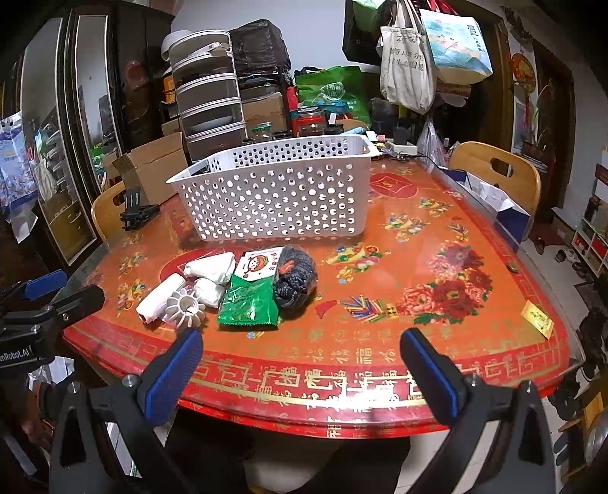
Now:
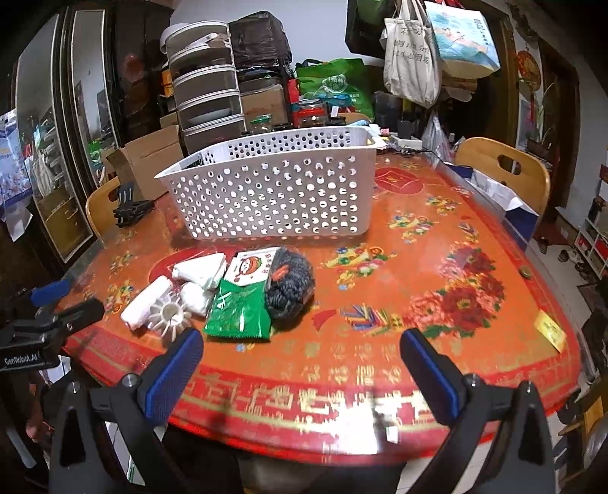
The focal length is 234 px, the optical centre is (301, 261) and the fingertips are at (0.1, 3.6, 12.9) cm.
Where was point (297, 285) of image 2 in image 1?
[302, 278]
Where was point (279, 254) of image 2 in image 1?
[285, 252]
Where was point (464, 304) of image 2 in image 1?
[453, 295]
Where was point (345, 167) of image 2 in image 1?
[343, 173]
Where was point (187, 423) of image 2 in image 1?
[201, 406]
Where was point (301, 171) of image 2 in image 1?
[303, 178]
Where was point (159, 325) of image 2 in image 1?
[175, 316]
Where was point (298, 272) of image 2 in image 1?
[303, 266]
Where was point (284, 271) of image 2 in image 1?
[290, 266]
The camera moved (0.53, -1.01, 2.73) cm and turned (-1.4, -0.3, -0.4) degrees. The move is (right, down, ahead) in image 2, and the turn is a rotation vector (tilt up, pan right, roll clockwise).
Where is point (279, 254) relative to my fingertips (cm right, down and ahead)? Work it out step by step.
Same point in image 1: (285, 252)
Lens distortion: small
Corrected for the turn = (285, 252) rotated by (1.4, 0.3, 0.4) degrees = (286, 246)
Disparity in y = 246 - 254 = -8 px, too small to triangulate
Depth by eye ≈ 22.6 cm
Right of the camera = (x - centre x) * depth / focal length = (279 - 301) * 22.6 / 234 = -2.1 cm
Down from the camera = (y - centre y) * depth / focal length = (254 - 261) * 22.6 / 234 = -0.7 cm
Offset = (right, down, depth) - fingertips = (-2.1, -0.7, 22.6) - (0.1, 3.6, 12.9) = (-2.2, -4.3, 9.7) cm
Between the fingers? no
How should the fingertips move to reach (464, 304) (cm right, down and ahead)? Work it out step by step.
Same point in image 1: (453, 295)
Lens distortion: too large to triangulate
Depth by eye ≈ 19.3 cm
Right of the camera ≈ 16.6 cm
Down from the camera ≈ 4.4 cm
Offset = (right, down, depth) - fingertips = (16.6, 4.4, 19.3) - (0.1, 3.6, 12.9) = (16.5, 0.8, 6.4) cm
Between the fingers? no
